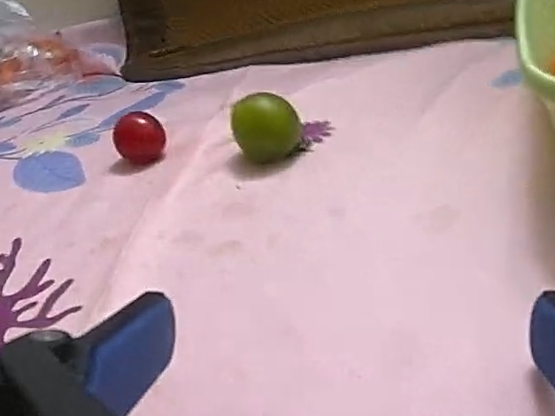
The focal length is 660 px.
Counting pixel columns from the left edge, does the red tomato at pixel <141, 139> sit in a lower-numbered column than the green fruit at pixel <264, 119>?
Yes.
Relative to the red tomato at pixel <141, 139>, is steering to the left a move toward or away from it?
Toward.
